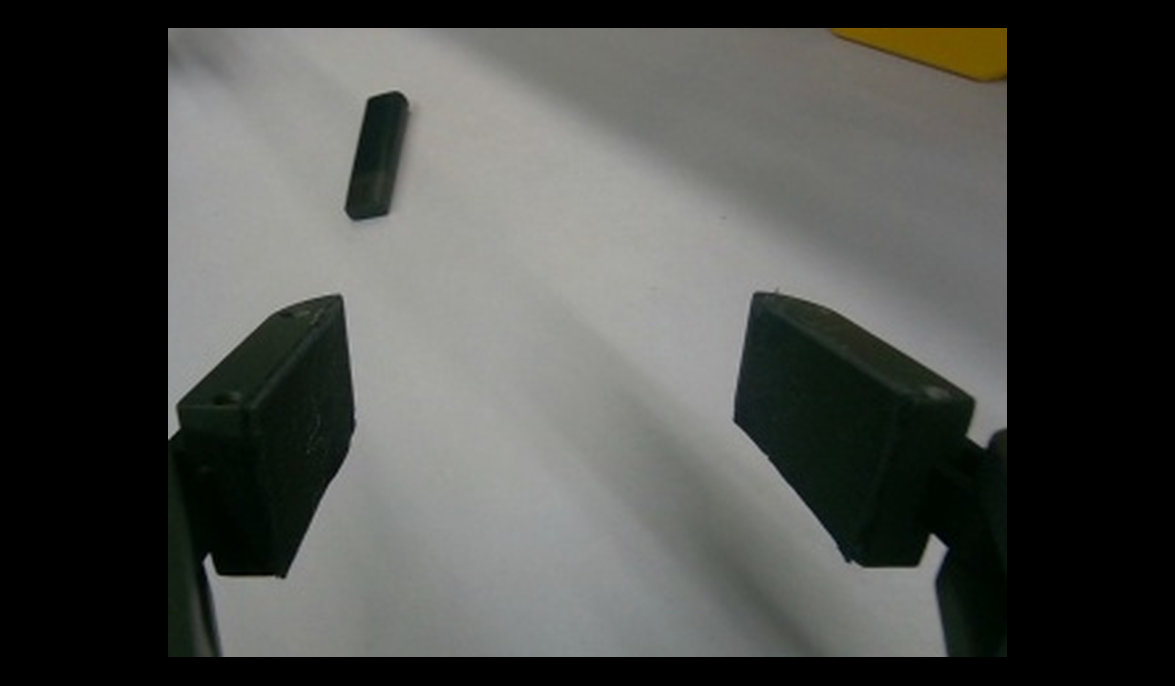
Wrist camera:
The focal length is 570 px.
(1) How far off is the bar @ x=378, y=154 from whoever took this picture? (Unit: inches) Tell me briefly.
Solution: Estimated at 8.7 inches.
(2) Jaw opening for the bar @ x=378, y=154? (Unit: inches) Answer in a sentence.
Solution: It measures about 0.7 inches.
